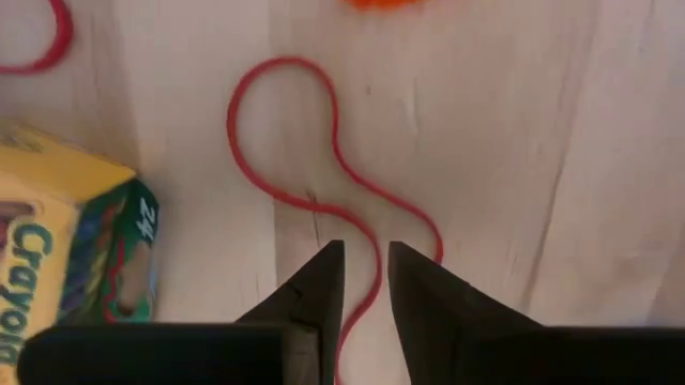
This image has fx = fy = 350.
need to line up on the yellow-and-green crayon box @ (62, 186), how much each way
left by 8.2 cm; up by 2.6 cm
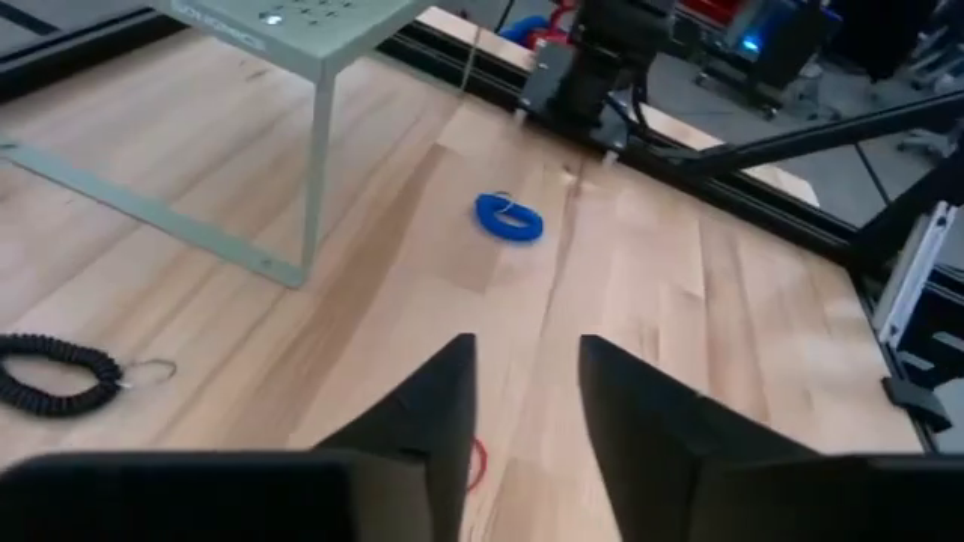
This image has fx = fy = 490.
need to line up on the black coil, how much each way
left by 20.2 cm; down by 7.1 cm
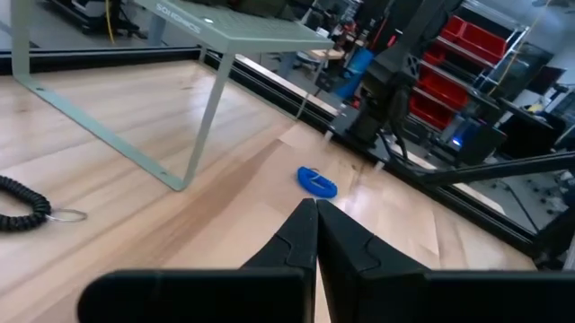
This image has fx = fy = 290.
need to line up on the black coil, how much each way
left by 18.4 cm; down by 4.8 cm
